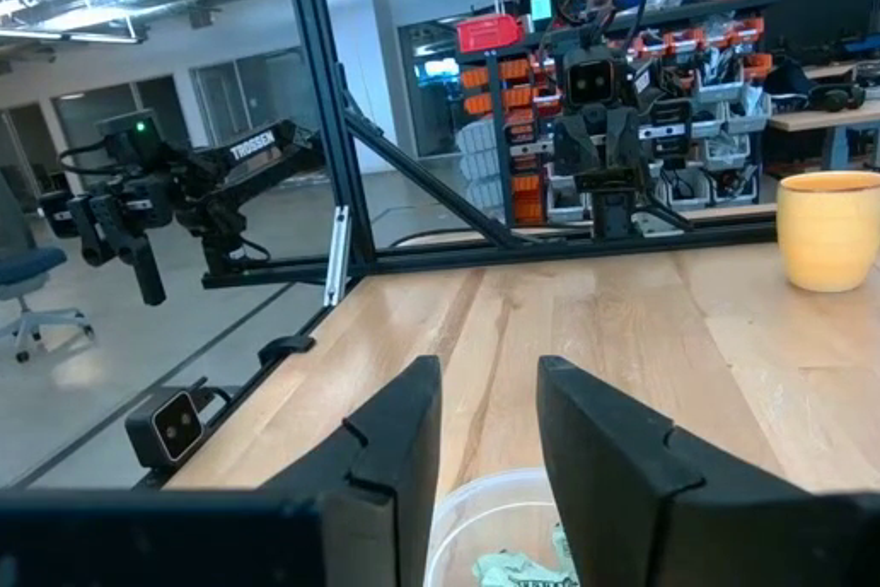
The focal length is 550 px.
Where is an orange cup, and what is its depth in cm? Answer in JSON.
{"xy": [833, 202], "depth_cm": 48.9}
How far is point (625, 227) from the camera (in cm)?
73.0
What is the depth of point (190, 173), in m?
0.814
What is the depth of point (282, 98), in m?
5.198
